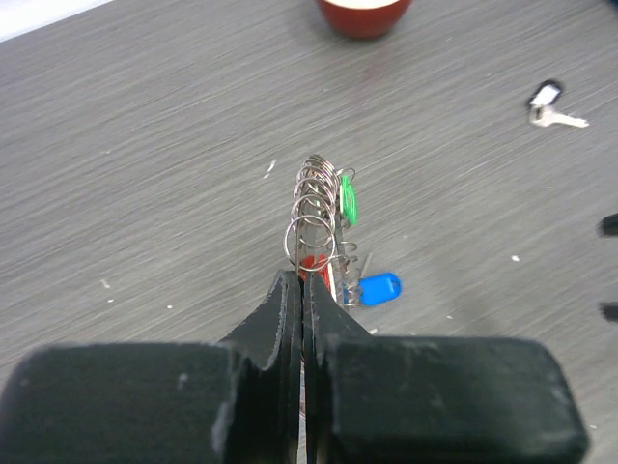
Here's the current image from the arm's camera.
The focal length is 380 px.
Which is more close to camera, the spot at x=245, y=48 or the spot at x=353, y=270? The spot at x=353, y=270
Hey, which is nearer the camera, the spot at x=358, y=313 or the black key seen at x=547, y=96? The spot at x=358, y=313
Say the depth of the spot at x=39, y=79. About 17.5 inches
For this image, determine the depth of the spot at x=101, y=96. About 16.8 inches
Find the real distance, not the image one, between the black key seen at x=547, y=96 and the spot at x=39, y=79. About 22.4 inches
